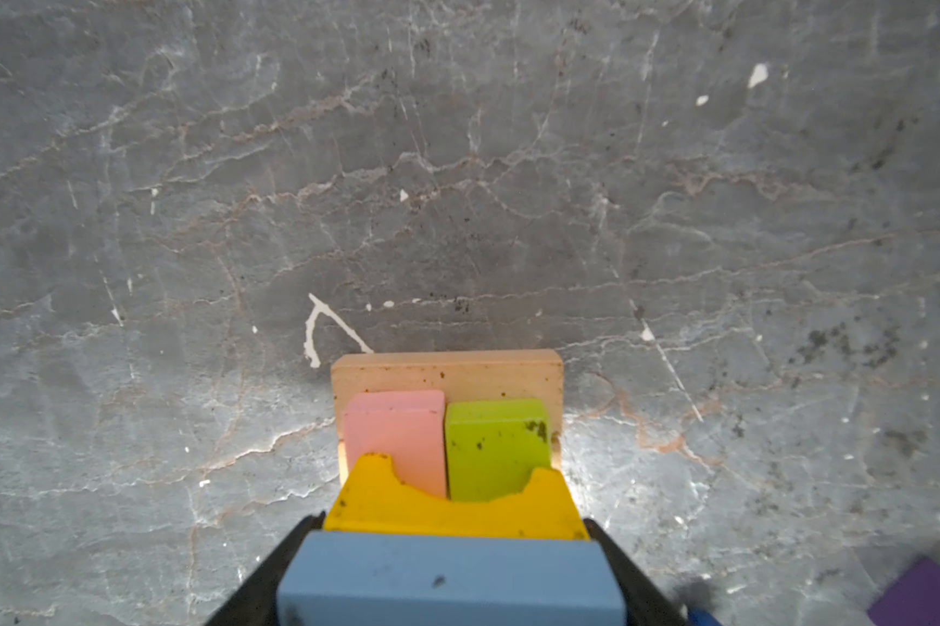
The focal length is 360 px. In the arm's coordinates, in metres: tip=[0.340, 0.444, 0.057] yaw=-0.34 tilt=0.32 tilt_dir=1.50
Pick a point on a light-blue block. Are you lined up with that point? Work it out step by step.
Light-blue block: at (372, 591)
Where the gripper would land: (450, 501)
Error right in the image ≈ -0.011 m
Error up in the image ≈ 0.012 m (measured parallel to the ground, though from here the point appears below the landing spot)
Image right, in the arm's axes = (cos(yaw), sin(yaw)) = (cos(-0.34), sin(-0.34)) = (0.943, -0.333)
Image up, in the arm's axes = (-sin(yaw), cos(yaw)) = (0.333, 0.943)
Move = error right · image right + error up · image up = -0.011 · (0.943, -0.333) + 0.012 · (0.333, 0.943) = (-0.006, 0.015) m
Goal = tip + move = (0.340, 0.444) + (-0.006, 0.015) = (0.334, 0.459) m
Distance to move = √((-0.006)² + 0.015²) = 0.016 m
Lined up (within 0.02 m)? 0.016 < 0.02, so yes
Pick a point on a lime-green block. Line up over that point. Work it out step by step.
Lime-green block: at (495, 432)
Where the gripper would land: (450, 501)
Error right in the image ≈ 0.013 m
Error up in the image ≈ 0.021 m
Image right, in the arm's axes = (cos(yaw), sin(yaw)) = (cos(-0.34), sin(-0.34)) = (0.943, -0.333)
Image up, in the arm's axes = (-sin(yaw), cos(yaw)) = (0.333, 0.943)
Move = error right · image right + error up · image up = 0.013 · (0.943, -0.333) + 0.021 · (0.333, 0.943) = (0.019, 0.015) m
Goal = tip + move = (0.340, 0.444) + (0.019, 0.015) = (0.359, 0.459) m
Distance to move = √(0.019² + 0.015²) = 0.024 m
Lined up before the move (within 0.02 m)? 0.024 ≥ 0.02, so no
